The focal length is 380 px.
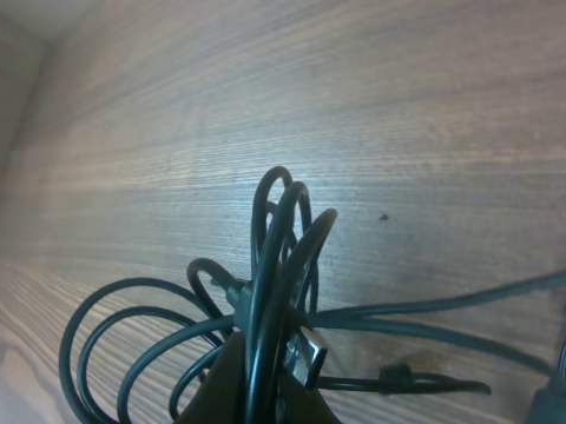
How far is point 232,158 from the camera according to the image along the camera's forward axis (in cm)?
33.8

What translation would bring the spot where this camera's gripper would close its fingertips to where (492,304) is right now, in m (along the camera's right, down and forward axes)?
(0.107, 0.011, 0.097)

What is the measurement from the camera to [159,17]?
51.5cm

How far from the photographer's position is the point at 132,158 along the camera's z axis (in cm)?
44.9

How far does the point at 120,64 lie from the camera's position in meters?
0.55

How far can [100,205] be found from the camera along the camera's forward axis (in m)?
0.46

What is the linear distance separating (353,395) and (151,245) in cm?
24.2

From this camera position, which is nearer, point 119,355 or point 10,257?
point 119,355

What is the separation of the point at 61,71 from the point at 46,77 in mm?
91

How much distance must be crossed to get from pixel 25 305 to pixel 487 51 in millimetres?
608

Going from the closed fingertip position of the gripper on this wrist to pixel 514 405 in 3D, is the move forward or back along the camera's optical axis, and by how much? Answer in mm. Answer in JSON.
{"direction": "forward", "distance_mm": 81}

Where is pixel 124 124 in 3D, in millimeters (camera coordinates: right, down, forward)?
(-208, -115, 488)

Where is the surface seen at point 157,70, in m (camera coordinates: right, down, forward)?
(-0.160, -0.180, 0.476)

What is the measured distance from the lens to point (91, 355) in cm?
38.4

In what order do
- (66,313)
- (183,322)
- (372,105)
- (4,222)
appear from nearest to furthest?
1. (372,105)
2. (183,322)
3. (66,313)
4. (4,222)

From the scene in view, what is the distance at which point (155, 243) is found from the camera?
37.2cm

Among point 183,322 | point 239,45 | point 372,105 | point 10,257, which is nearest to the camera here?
point 372,105

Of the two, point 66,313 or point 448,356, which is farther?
point 66,313

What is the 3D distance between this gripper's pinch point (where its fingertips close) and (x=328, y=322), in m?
0.14

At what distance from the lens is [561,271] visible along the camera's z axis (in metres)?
0.18

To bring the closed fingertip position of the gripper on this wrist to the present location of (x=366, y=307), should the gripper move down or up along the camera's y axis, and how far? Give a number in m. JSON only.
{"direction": "down", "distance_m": 0.022}

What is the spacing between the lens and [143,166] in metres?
0.43

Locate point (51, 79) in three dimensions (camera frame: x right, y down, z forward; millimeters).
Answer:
(-471, -270, 745)

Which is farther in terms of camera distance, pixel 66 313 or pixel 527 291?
pixel 66 313

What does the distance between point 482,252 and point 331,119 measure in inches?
5.45

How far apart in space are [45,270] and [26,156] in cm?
32.3

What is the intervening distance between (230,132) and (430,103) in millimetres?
178
